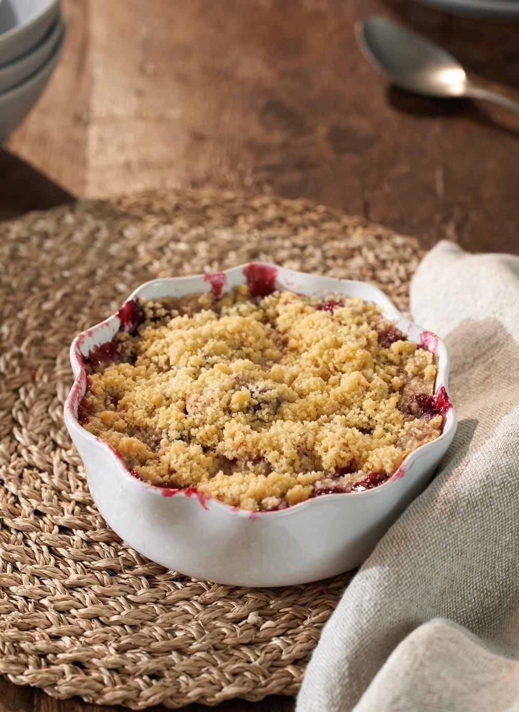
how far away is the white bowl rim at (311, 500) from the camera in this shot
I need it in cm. Around 43.0 cm.
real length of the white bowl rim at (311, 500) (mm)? Around 144 mm.
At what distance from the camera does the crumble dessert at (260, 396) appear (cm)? Around 47.6 cm.
